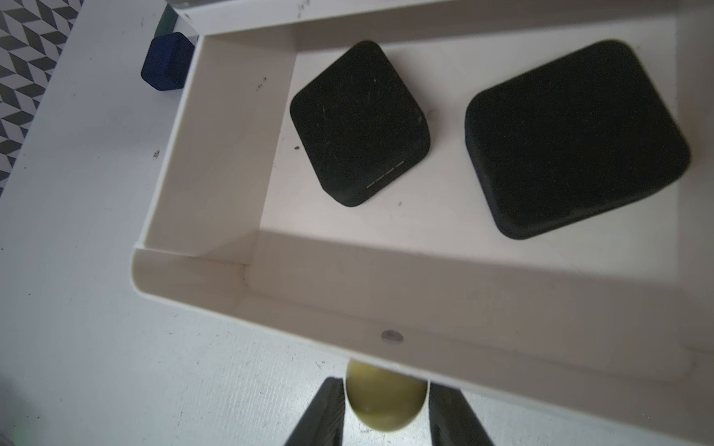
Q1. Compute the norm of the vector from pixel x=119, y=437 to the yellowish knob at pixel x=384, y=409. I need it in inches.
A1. 12.5

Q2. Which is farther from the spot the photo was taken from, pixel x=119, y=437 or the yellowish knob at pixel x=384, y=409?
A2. pixel x=119, y=437

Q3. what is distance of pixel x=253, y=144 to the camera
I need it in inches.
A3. 6.0

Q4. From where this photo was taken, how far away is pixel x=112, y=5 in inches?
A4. 18.2

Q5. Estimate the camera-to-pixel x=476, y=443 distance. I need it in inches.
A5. 2.3

